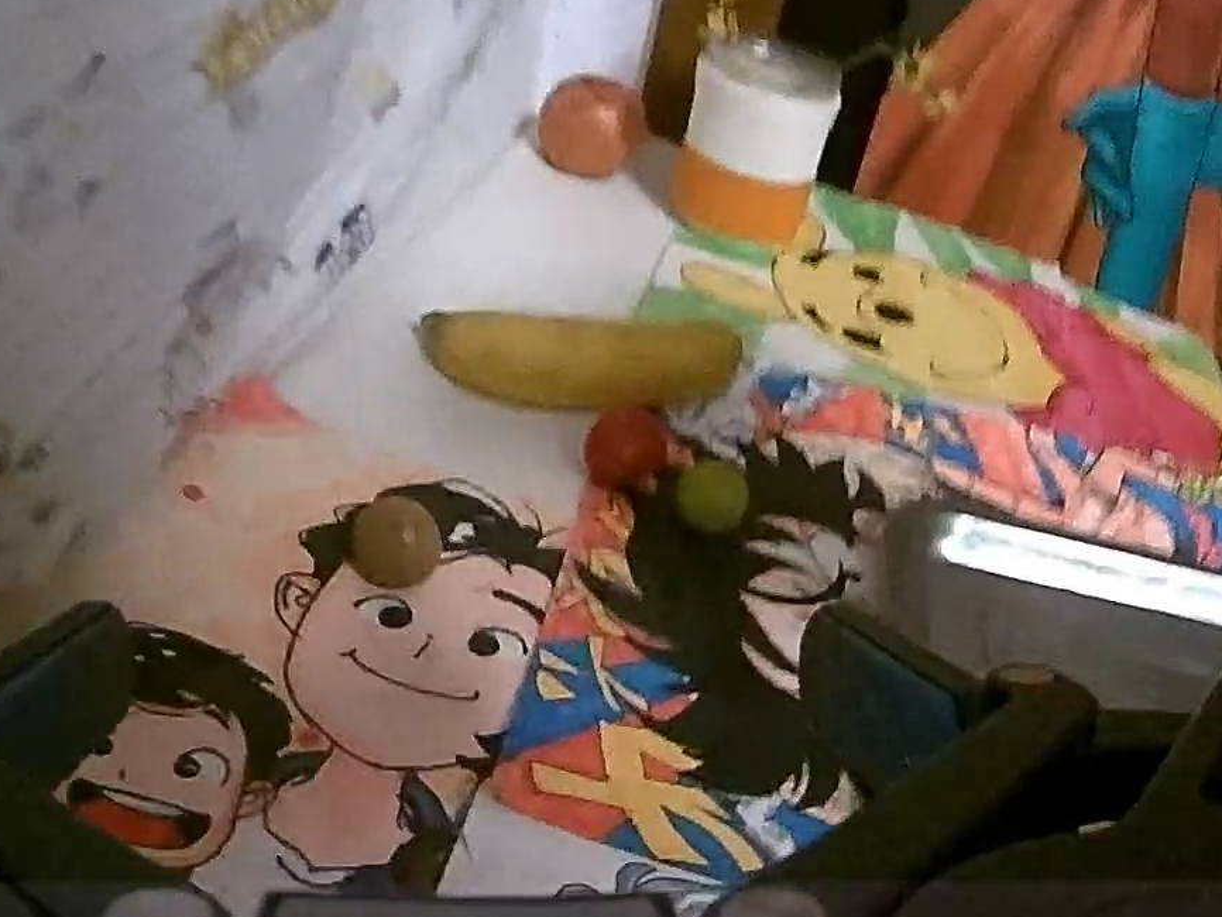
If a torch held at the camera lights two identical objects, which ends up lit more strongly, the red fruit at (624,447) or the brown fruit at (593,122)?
the red fruit
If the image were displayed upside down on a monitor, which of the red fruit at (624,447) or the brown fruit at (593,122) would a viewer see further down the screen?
the brown fruit
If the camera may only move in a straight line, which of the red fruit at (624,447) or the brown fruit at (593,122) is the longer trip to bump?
the brown fruit
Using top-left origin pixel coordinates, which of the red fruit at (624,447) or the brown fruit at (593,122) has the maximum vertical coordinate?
the red fruit
